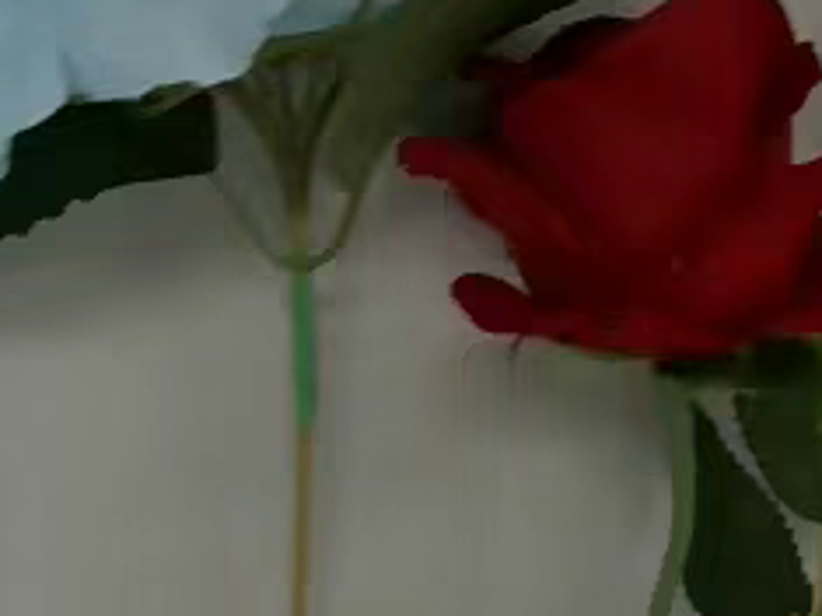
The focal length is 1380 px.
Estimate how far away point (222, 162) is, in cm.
27.1
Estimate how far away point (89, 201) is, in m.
0.26
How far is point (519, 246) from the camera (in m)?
0.25
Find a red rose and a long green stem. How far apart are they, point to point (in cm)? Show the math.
Red rose: at (662, 187), depth: about 23.2 cm
Long green stem: at (680, 435), depth: about 28.4 cm
Gap across the image: about 4.6 cm
Depth gap = 28.4 - 23.2 = 5.2 cm
Total distance = sqrt(gap across the image^2 + depth gap^2) = sqrt(4.6^2 + 5.2^2) = 6.9 cm
